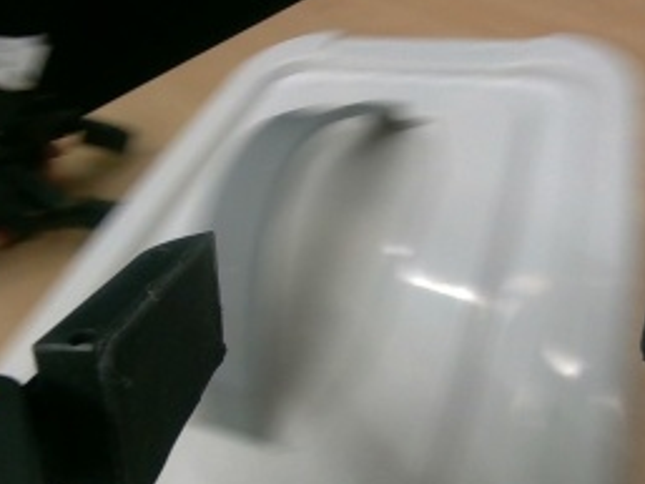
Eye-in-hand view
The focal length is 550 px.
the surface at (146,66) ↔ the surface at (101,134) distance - 28 centimetres
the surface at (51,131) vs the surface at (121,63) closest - The surface at (51,131)
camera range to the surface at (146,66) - 68 centimetres
